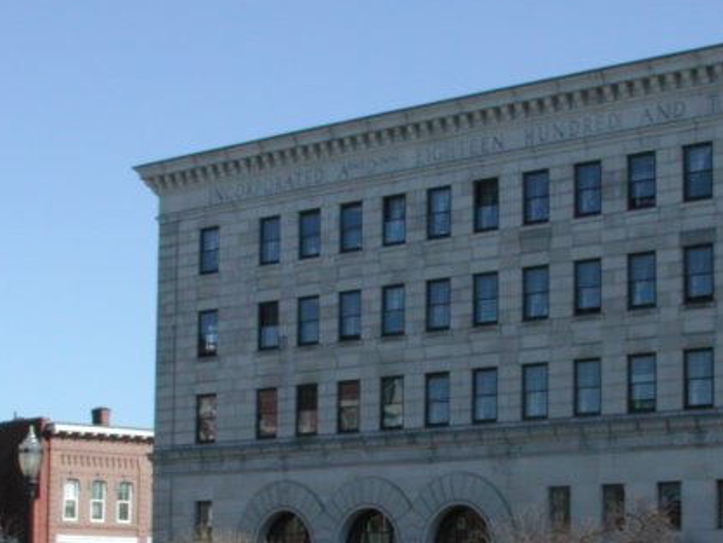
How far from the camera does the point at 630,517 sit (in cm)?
5910

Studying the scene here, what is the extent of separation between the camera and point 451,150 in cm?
7287

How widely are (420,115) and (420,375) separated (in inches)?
369

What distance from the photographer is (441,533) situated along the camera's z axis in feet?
235

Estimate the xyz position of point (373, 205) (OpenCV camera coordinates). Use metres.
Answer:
(0.46, -2.43, 75.27)

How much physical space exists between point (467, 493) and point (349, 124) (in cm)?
1487

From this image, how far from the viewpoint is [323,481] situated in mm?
75435

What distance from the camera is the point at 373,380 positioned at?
74234 millimetres

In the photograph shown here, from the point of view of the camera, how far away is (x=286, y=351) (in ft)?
255

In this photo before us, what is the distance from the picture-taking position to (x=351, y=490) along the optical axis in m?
74.2

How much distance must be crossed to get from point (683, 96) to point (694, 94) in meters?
0.40

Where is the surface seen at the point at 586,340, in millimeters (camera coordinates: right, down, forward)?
(7595, 2324, 67703)

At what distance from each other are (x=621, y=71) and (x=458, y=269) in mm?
9546

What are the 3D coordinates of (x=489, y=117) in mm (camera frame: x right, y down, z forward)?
(4542, -5438, 71630)

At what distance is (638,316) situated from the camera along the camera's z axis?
2610 inches

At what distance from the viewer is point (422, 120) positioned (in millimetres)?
73259

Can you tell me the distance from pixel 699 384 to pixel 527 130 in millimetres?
11582

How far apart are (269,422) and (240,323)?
13.7 ft
